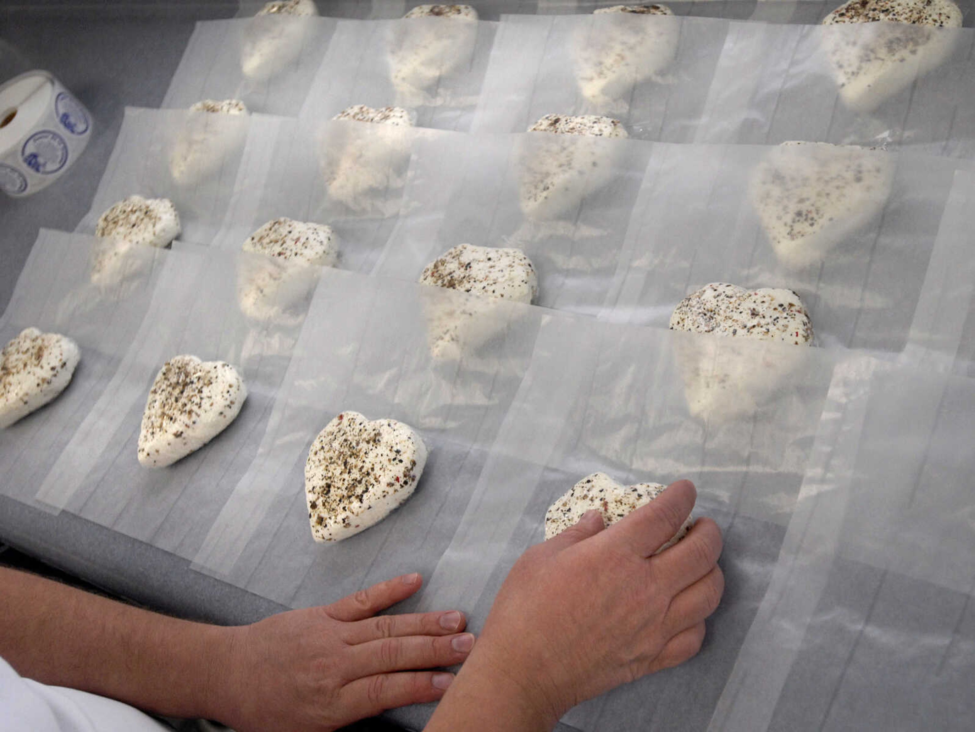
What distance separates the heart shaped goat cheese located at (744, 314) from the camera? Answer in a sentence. The distance from the camera to the heart shaped goat cheese located at (744, 314) is 0.665 m.
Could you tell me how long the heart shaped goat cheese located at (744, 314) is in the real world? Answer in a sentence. Based on the photo, the length of the heart shaped goat cheese located at (744, 314) is estimated at 0.083 m.
